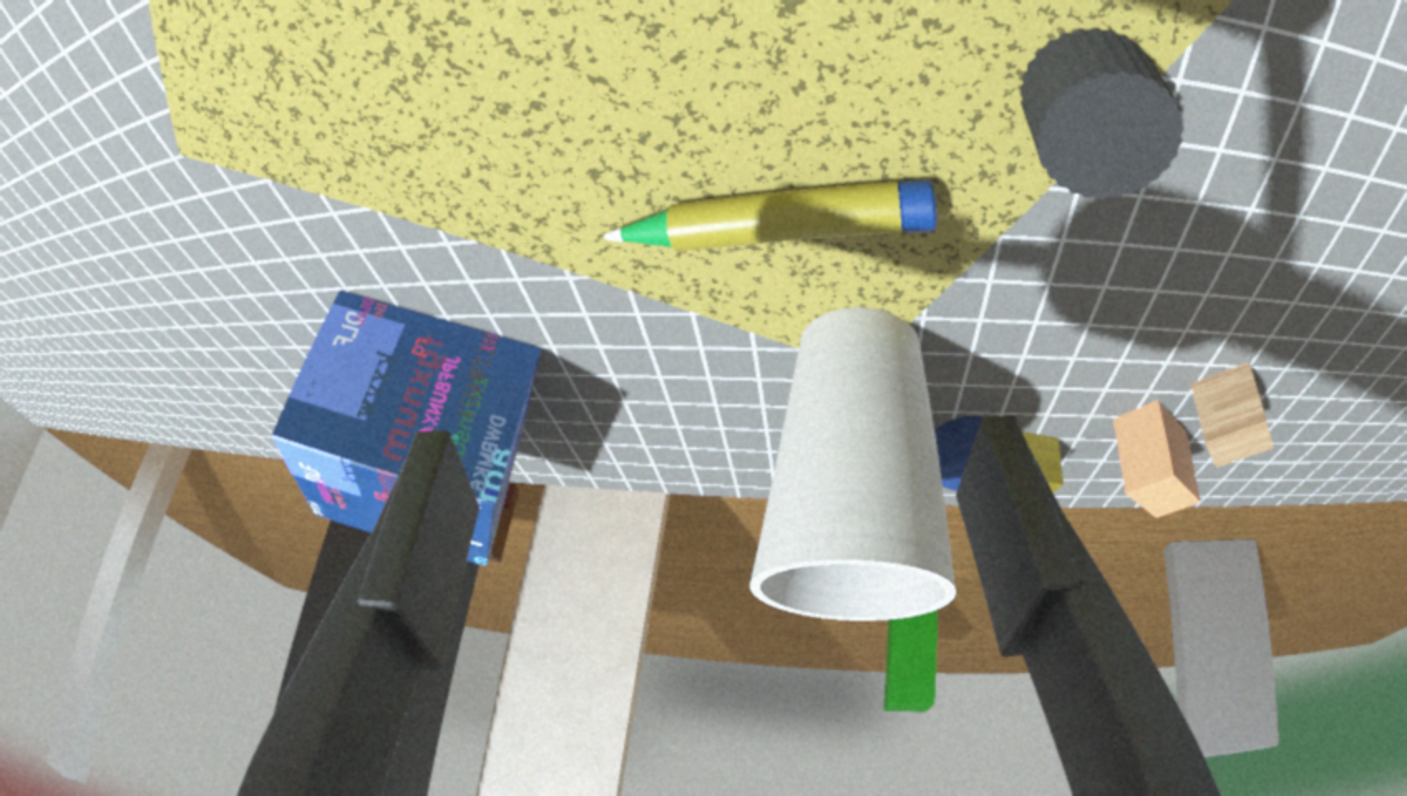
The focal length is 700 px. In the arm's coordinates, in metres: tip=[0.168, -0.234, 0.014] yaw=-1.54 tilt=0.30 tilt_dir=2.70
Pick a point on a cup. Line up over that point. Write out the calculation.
Cup: pixel (856, 480)
Going straight down, the gripper lands at: (764, 103)
Error right in the image ~ 0.038 m
Error up in the image ~ -0.078 m
Image right, in the arm's axes = (cos(yaw), sin(yaw)) = (cos(-1.54), sin(-1.54)) = (0.031, -1.000)
Image up, in the arm's axes = (-sin(yaw), cos(yaw)) = (1.000, 0.031)
Move = error right * image right + error up * image up = 0.038 * (0.031, -1.000) + (-0.078) * (1.000, 0.031) = (-0.077, -0.040) m
Goal = tip + move = (0.168, -0.234) + (-0.077, -0.040) = (0.091, -0.274) m
Distance to move = sqrt((-0.077)**2 + (-0.040)**2) = 0.087 m
Lined up before the move (within 0.02 m)? 0.087 >= 0.02, so no
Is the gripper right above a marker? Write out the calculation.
Marker: pixel (788, 216)
Going straight down, the gripper lands at: (764, 103)
Error right in the image ~ 0.009 m
Error up in the image ~ -0.030 m
Image right, in the arm's axes = (cos(yaw), sin(yaw)) = (cos(-1.54), sin(-1.54)) = (0.031, -1.000)
Image up, in the arm's axes = (-sin(yaw), cos(yaw)) = (1.000, 0.031)
Move = error right * image right + error up * image up = 0.009 * (0.031, -1.000) + (-0.030) * (1.000, 0.031) = (-0.030, -0.010) m
Goal = tip + move = (0.168, -0.234) + (-0.030, -0.010) = (0.138, -0.244) m
Distance to move = sqrt((-0.030)**2 + (-0.010)**2) = 0.032 m
Lined up (within 0.02 m)? 0.032 >= 0.02, so no
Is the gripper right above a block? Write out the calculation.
Block: pixel (1155, 460)
Going straight down, the gripper lands at: (764, 103)
Error right in the image ~ 0.182 m
Error up in the image ~ -0.129 m
Image right, in the arm's axes = (cos(yaw), sin(yaw)) = (cos(-1.54), sin(-1.54)) = (0.031, -1.000)
Image up, in the arm's axes = (-sin(yaw), cos(yaw)) = (1.000, 0.031)
Move = error right * image right + error up * image up = 0.182 * (0.031, -1.000) + (-0.129) * (1.000, 0.031) = (-0.123, -0.186) m
Goal = tip + move = (0.168, -0.234) + (-0.123, -0.186) = (0.045, -0.420) m
Distance to move = sqrt((-0.123)**2 + (-0.186)**2) = 0.223 m
Lined up (within 0.02 m)? 0.223 >= 0.02, so no
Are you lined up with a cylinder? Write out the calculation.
Cylinder: pixel (954, 448)
Going straight down, the gripper lands at: (764, 103)
Error right in the image ~ 0.094 m
Error up in the image ~ -0.156 m
Image right, in the arm's axes = (cos(yaw), sin(yaw)) = (cos(-1.54), sin(-1.54)) = (0.031, -1.000)
Image up, in the arm's axes = (-sin(yaw), cos(yaw)) = (1.000, 0.031)
Move = error right * image right + error up * image up = 0.094 * (0.031, -1.000) + (-0.156) * (1.000, 0.031) = (-0.153, -0.099) m
Goal = tip + move = (0.168, -0.234) + (-0.153, -0.099) = (0.015, -0.333) m
Distance to move = sqrt((-0.153)**2 + (-0.099)**2) = 0.182 m
Lined up (within 0.02 m)? 0.182 >= 0.02, so no
